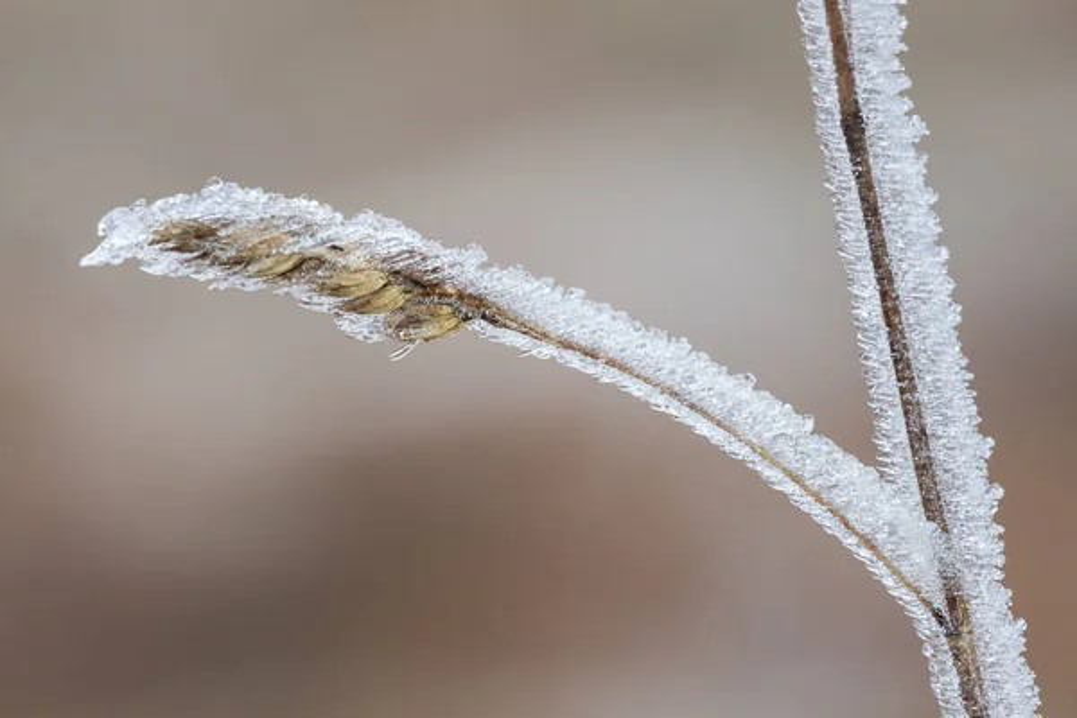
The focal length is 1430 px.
1. Measure how far the icy twig at (542, 327) and the golden seed husk at (424, 322) are from each other. Report lengths in metres.
0.006
2. Measure how far the surface at (968, 612) and the brown plant stalk at (440, 316) are from each other. Report lengths in metres.
0.030
3. Measure how far the surface at (406, 288) and the surface at (435, 313) are from each other. Report lengths in metres.
0.002
4. depth of the icy twig at (542, 327)
Report lengths in metres.
0.069
